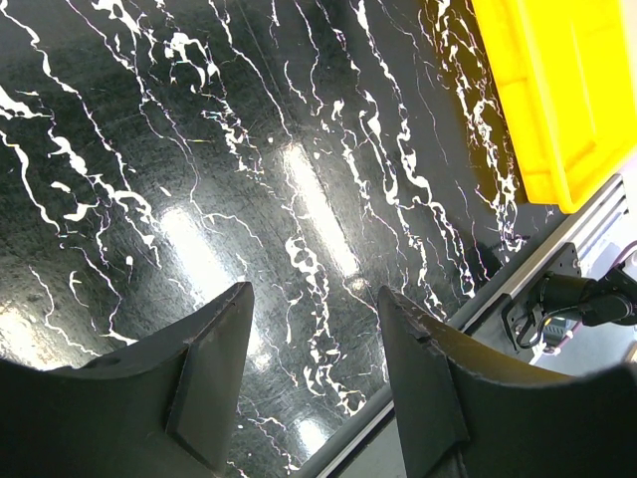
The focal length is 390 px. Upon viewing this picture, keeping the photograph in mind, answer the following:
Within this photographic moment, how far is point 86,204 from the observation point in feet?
0.905

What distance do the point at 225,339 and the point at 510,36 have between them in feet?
1.680

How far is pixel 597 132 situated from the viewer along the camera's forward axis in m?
0.635

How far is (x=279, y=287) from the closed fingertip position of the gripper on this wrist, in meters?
0.213

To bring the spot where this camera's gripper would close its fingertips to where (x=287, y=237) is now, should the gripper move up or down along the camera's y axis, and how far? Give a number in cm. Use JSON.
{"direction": "up", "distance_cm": 2.4}

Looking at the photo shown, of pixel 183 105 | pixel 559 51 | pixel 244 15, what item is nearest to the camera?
pixel 183 105

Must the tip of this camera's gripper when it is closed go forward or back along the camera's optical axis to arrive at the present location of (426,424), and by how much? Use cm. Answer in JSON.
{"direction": "back", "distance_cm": 6.3}

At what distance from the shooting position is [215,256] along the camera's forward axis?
12.85 inches

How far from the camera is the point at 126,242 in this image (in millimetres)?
291

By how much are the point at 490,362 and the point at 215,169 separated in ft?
0.942

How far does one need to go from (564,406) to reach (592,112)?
2.478 ft

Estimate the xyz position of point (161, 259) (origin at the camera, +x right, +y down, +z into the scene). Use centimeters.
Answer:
(-12.4, 1.3, 30.4)

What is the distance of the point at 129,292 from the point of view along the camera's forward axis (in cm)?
29.3

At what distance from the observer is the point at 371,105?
1.321 feet

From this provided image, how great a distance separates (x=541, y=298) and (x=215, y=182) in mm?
490

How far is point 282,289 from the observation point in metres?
0.360

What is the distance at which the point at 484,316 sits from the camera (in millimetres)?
520

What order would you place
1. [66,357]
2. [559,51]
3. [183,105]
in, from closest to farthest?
1. [66,357]
2. [183,105]
3. [559,51]

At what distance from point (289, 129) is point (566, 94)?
1.613 ft

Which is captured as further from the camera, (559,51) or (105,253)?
(559,51)

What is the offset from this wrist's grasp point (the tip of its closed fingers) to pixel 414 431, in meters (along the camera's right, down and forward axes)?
(0.025, 0.028, -0.053)

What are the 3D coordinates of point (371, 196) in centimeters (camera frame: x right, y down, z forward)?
(5.4, -4.8, 40.9)

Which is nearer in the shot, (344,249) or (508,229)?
(344,249)

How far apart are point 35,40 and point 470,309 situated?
50.9 centimetres

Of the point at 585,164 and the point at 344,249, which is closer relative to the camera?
the point at 344,249

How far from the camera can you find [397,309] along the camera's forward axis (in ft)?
0.388

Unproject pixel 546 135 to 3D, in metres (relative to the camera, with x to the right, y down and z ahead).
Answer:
(0.281, -0.132, 0.477)
